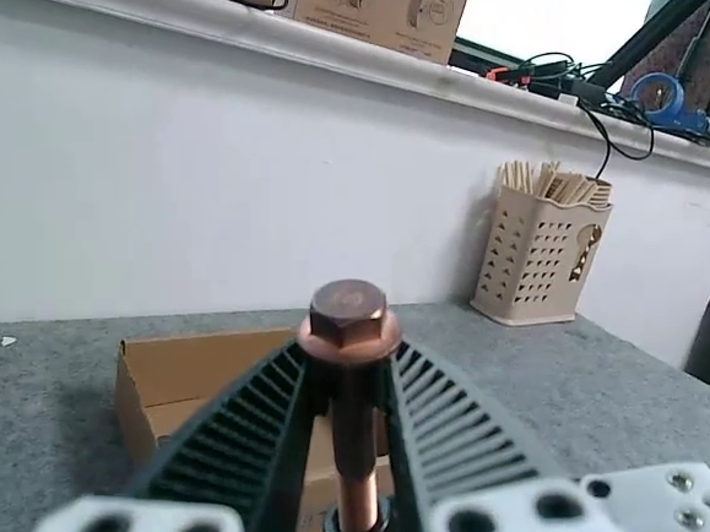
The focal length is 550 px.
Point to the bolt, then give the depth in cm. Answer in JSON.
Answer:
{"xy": [351, 324], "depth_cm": 11.0}

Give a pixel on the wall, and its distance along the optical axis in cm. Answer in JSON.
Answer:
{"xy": [222, 185], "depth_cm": 49.2}

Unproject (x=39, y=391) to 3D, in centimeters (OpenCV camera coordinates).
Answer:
(-20.8, 8.3, 37.3)

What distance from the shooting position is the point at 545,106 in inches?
24.67

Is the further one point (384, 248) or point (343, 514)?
point (384, 248)

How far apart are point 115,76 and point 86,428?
252 mm

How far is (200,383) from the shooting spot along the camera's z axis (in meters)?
0.386

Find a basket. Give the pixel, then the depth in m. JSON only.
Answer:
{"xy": [538, 253], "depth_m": 0.655}

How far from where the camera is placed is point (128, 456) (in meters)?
0.329

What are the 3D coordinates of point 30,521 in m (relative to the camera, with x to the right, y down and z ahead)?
(-0.158, 0.124, 0.273)

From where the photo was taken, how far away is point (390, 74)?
493 mm

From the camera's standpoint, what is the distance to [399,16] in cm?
46.8

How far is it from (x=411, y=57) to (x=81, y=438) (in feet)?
1.284

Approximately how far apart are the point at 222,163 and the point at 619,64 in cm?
56.2

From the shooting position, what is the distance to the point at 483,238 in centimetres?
69.3

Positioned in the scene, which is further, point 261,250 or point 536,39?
point 536,39

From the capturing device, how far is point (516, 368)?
1.966ft

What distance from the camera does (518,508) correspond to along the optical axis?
7.9 centimetres

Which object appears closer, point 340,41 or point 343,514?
point 343,514

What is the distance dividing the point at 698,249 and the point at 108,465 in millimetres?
935
